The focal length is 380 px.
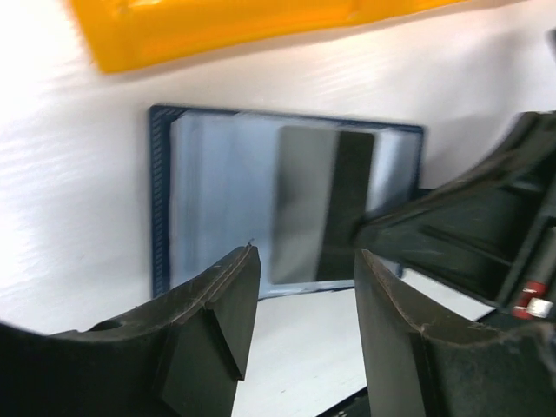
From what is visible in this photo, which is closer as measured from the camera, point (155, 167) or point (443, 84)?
point (155, 167)

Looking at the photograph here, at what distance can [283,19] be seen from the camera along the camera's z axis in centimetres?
14.6

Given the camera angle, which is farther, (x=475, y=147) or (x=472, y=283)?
(x=475, y=147)

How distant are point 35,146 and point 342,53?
0.147 meters

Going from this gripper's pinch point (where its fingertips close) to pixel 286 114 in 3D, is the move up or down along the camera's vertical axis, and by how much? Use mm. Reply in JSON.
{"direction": "up", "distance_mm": 67}

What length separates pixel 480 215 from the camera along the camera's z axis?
0.594 ft

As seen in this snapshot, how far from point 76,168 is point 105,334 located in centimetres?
11.9

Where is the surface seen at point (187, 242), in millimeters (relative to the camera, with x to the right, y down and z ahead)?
(-44, 17, 192)

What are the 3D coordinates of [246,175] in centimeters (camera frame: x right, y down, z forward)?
(-1.5, -1.7, 19.4)

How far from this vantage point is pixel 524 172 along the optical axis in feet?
0.538

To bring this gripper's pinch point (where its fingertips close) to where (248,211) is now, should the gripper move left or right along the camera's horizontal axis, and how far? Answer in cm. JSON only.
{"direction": "left", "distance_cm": 2.6}

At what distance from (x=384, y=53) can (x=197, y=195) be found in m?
0.128

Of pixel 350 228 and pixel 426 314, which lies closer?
pixel 426 314

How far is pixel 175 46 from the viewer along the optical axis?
136mm

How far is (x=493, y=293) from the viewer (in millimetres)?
182

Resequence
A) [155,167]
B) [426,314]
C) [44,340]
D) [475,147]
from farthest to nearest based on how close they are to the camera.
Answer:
[475,147], [155,167], [426,314], [44,340]

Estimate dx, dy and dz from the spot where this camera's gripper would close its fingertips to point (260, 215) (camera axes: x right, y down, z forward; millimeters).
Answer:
(-20, -15, 52)

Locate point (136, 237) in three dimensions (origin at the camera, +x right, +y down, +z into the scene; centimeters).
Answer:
(-6.5, 1.4, 18.3)

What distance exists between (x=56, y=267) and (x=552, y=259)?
22.5 centimetres

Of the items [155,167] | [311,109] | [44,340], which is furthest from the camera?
[311,109]

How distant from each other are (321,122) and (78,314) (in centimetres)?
15.0

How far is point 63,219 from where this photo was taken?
169 millimetres

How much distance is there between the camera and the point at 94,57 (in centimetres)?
12.9

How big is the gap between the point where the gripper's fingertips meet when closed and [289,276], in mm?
71

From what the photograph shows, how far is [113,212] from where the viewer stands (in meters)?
0.176

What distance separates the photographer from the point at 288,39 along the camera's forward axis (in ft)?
0.605

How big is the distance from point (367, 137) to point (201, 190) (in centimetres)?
9.6
